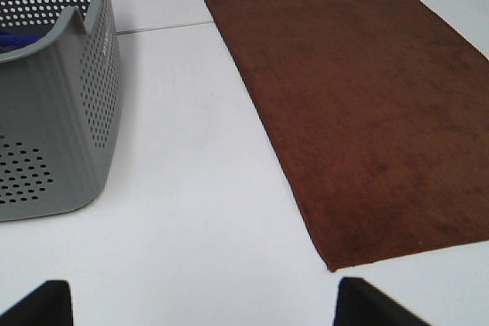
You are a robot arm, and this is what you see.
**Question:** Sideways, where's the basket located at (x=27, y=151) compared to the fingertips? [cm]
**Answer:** 14.5cm to the left

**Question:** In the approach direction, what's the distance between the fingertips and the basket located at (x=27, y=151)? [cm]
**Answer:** 26.5cm

